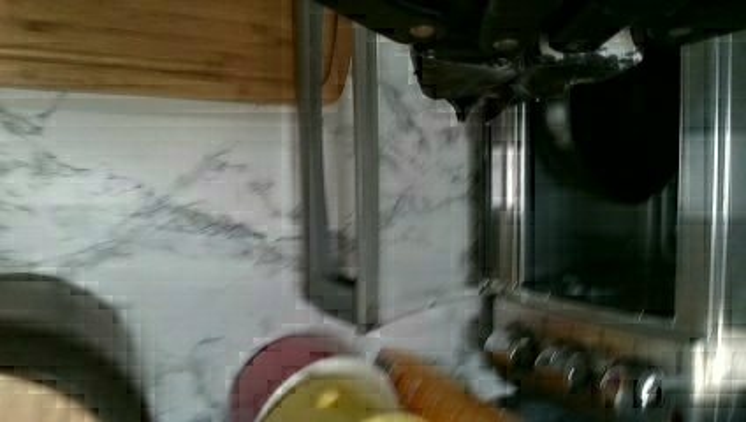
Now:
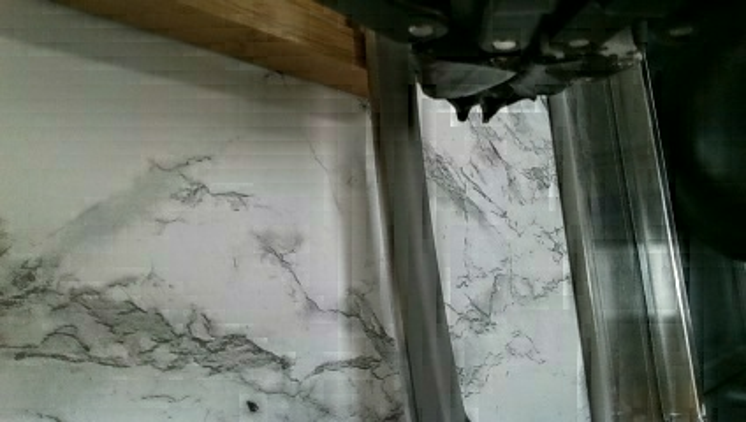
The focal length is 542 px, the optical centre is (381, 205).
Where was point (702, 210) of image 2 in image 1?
[554, 161]
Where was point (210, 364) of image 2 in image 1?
[228, 234]
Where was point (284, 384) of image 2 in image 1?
[260, 244]
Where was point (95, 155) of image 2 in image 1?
[181, 156]
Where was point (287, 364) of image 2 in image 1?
[262, 237]
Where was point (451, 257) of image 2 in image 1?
hidden
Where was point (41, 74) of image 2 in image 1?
[159, 127]
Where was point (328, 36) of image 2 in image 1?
[278, 92]
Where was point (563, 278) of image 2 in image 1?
[458, 198]
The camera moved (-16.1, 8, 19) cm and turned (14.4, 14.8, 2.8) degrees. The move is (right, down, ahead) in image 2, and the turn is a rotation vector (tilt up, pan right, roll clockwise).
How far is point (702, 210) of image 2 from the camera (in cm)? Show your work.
In image 1: (554, 161)
Lens distortion: small
Corrected for the turn = (554, 161) rotated by (-14.4, -14.8, -2.8) degrees = (410, 293)
Parallax in x = 410 - 702 = -292 px
Pixels from centre = 410 - 381 = 29 px
Depth = (focal length × move right - pixels from centre × move ahead) / parallax = (542 × (-16.1) - 29 × 19) / (-292) = (-8726.2 - 551) / (-292) = -9277.2 / (-292) = 31.8 cm
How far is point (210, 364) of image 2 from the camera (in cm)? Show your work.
In image 1: (228, 234)
Lens distortion: small
Corrected for the turn = (228, 234) rotated by (-14.4, -14.8, -2.8) degrees = (53, 402)
Parallax in x = 53 - 210 = -157 px
Pixels from centre = 53 - 381 = -328 px
Depth = (focal length × move right - pixels from centre × move ahead) / parallax = (542 × (-16.1) - (-328) × 19) / (-157) = (-8726.2 - (-6232)) / (-157) = -2494.2 / (-157) = 15.9 cm
